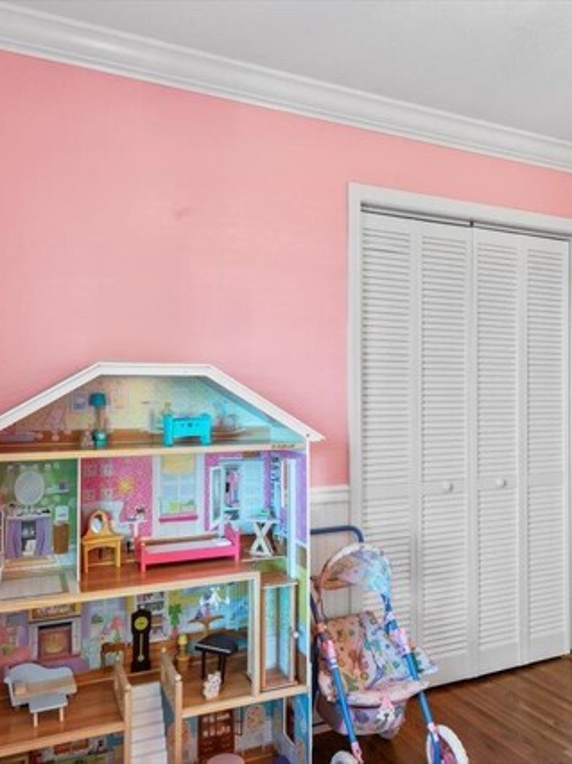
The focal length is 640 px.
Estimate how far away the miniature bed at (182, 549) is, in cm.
211.1
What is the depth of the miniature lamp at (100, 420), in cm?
212.0
